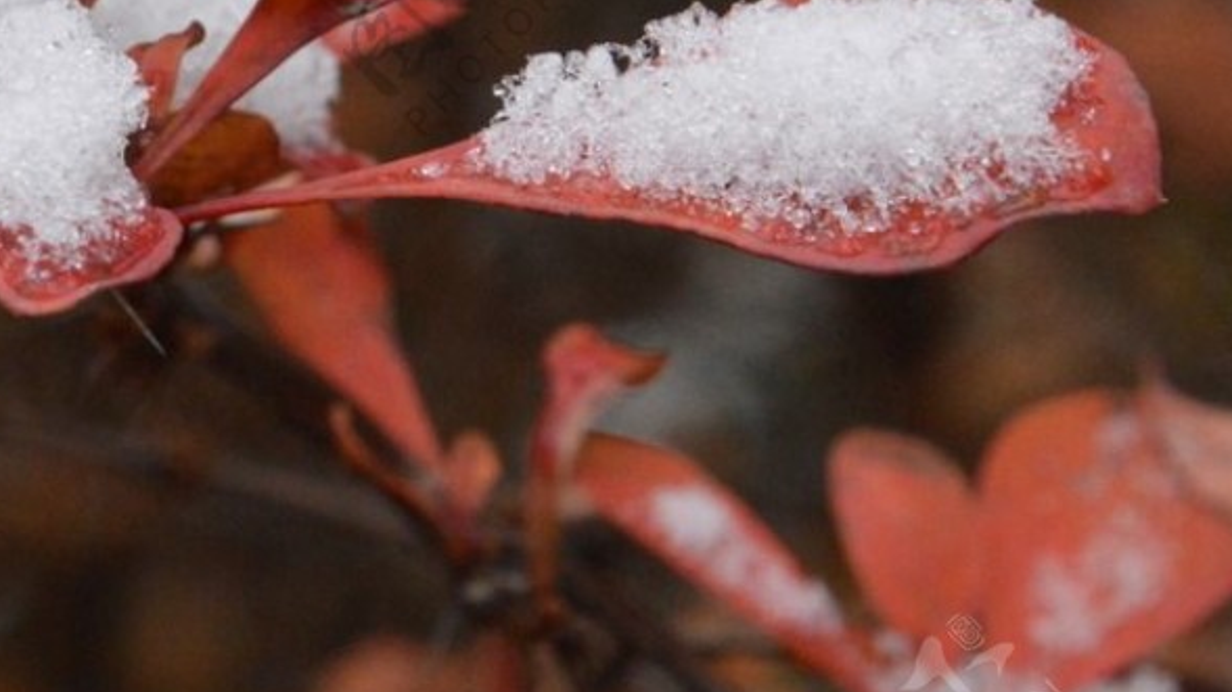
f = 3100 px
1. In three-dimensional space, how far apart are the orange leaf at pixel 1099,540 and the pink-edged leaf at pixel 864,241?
3.6 centimetres
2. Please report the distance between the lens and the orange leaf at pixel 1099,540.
11.3 centimetres
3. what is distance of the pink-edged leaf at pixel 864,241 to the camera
8.3 centimetres
